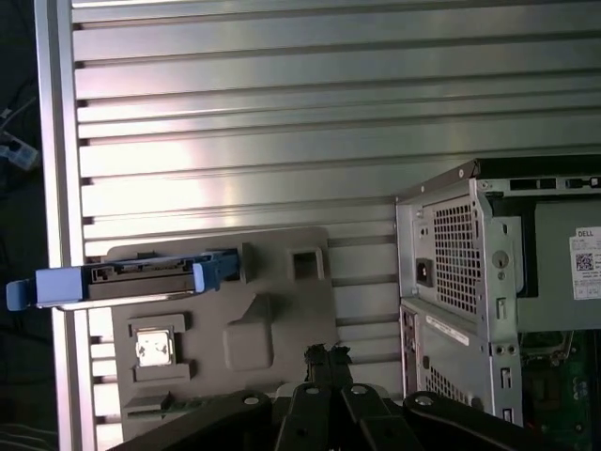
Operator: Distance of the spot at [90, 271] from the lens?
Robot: Somewhere near 21.5cm.
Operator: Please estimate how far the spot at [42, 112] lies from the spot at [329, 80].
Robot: Around 28.8cm.
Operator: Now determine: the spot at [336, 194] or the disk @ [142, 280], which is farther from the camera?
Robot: The spot at [336, 194] is further away.
